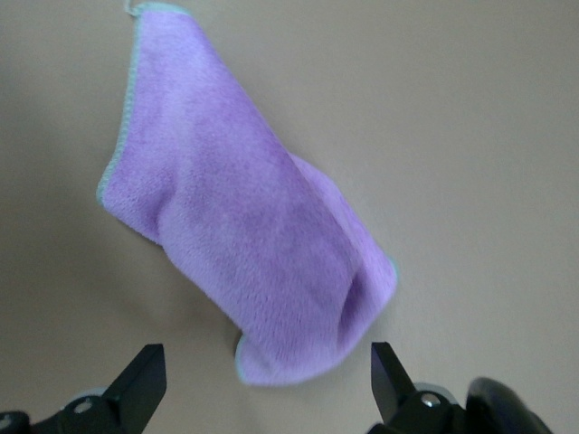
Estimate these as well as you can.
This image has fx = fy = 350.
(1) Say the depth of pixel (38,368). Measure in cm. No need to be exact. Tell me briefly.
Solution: Estimated at 21 cm.
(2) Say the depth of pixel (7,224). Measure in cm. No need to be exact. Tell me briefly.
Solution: Estimated at 21 cm.
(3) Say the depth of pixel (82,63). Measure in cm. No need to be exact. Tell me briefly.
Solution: Estimated at 22 cm.
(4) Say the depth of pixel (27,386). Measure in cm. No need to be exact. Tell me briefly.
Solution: Estimated at 21 cm.
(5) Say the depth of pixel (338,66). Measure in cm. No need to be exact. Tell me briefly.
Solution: Estimated at 22 cm.
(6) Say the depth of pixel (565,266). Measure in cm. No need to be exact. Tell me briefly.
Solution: Estimated at 22 cm.
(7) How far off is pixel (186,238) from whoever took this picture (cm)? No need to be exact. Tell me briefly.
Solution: Maybe 19 cm.
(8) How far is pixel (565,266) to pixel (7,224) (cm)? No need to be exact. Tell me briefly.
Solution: It's about 35 cm.
